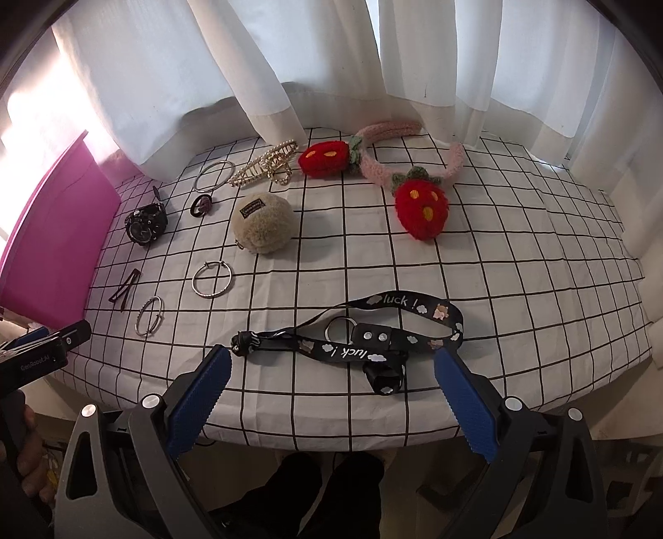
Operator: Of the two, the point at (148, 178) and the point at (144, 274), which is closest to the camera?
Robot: the point at (144, 274)
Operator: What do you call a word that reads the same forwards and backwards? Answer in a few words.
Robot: A palindrome
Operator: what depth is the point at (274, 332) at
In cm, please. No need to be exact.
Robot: 22 cm
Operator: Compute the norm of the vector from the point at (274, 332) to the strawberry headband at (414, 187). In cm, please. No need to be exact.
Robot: 20 cm
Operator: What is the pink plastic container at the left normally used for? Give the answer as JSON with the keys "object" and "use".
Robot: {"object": "pink plastic container", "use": "holding or storing things"}
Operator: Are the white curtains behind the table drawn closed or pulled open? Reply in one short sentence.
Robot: The white curtains are drawn closed.
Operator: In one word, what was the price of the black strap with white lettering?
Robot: Unknown
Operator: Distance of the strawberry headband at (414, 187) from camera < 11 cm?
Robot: no
